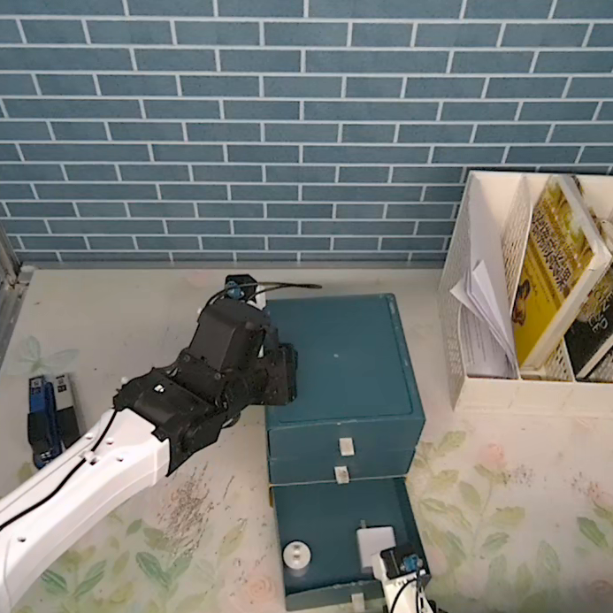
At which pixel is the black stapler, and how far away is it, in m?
(63, 382), 1.027 m
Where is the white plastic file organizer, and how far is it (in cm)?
(563, 294), 94.5 cm
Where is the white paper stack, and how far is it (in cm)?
(473, 287), 85.4 cm
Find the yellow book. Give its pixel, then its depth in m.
(569, 251), 0.934 m
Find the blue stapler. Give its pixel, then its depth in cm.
(42, 397), 102.0 cm
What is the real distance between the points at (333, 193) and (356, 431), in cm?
50.5
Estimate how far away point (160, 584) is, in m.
0.86
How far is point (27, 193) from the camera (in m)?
1.15
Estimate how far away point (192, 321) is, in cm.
115.2
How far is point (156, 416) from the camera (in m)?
0.56
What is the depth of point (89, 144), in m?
1.07
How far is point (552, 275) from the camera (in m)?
0.98
